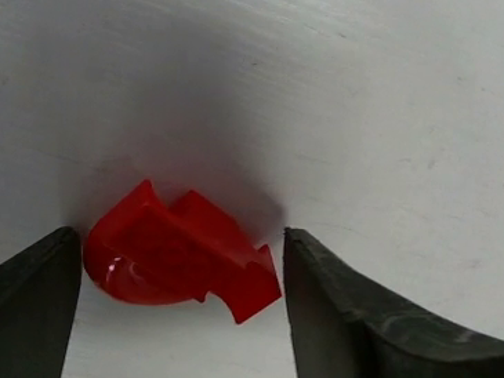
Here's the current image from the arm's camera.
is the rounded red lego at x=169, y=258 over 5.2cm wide No
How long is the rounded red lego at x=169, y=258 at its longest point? About 4.9cm
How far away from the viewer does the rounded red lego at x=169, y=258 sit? About 13.2cm
